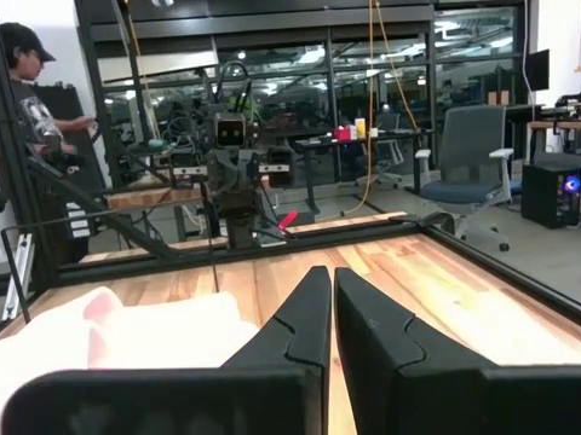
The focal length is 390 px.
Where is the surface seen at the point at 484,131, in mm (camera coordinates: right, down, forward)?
(1575, -701, 3129)

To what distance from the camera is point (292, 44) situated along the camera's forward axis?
5042 millimetres

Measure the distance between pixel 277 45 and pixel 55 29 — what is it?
2.928 metres

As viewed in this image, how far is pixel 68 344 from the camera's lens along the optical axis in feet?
1.112

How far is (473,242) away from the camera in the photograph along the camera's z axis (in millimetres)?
3253

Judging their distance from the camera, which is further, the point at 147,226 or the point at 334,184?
the point at 334,184

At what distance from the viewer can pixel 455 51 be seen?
15.848 feet

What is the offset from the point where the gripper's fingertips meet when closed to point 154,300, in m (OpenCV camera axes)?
(-0.230, 0.114, 0.525)

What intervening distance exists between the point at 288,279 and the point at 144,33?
5669 mm

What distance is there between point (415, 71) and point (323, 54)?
1192 millimetres

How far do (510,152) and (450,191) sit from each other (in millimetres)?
506

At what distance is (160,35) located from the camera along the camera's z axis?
530.4 centimetres

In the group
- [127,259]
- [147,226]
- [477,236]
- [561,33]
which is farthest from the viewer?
[561,33]

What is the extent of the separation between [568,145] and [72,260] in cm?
418.8

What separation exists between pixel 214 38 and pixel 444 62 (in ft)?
9.815

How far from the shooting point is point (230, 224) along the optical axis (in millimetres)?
769

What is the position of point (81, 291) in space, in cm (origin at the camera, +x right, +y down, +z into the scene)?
(-36.7, 13.1, 70.4)

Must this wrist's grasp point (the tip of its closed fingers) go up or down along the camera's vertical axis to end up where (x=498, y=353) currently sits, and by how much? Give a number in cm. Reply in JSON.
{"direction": "down", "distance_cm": 12.5}

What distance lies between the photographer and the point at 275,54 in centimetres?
503.8

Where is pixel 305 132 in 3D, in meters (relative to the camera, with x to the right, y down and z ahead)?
(0.201, -1.104, 5.111)

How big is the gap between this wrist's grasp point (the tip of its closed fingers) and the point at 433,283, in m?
0.525

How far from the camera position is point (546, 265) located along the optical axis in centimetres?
271.5

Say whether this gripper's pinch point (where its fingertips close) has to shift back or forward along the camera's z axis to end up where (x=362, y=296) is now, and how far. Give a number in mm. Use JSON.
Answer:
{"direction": "back", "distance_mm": 25}

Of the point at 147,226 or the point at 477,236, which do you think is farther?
the point at 477,236

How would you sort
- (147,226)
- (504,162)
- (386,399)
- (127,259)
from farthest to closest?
1. (504,162)
2. (147,226)
3. (127,259)
4. (386,399)

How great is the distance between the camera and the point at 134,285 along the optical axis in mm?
709

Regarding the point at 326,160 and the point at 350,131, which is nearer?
the point at 350,131
